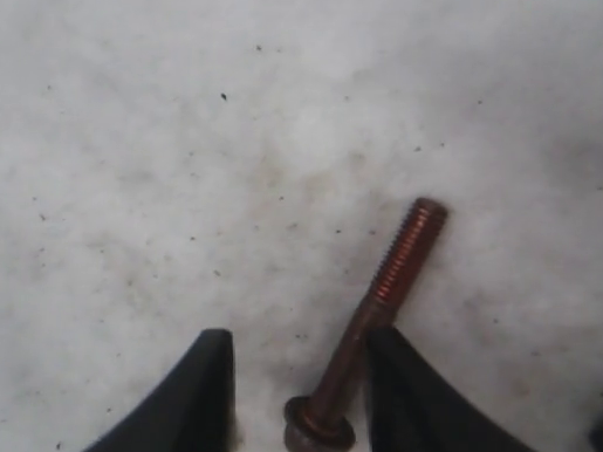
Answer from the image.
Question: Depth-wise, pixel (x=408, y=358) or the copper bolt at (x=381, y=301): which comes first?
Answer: pixel (x=408, y=358)

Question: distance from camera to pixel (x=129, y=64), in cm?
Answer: 14.6 cm

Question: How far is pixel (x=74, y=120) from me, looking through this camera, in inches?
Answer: 6.0 in

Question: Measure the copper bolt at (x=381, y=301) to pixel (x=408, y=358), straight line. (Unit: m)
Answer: 0.044 m

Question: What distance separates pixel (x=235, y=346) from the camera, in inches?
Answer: 6.4 in

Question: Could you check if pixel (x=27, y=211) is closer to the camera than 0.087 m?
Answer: no

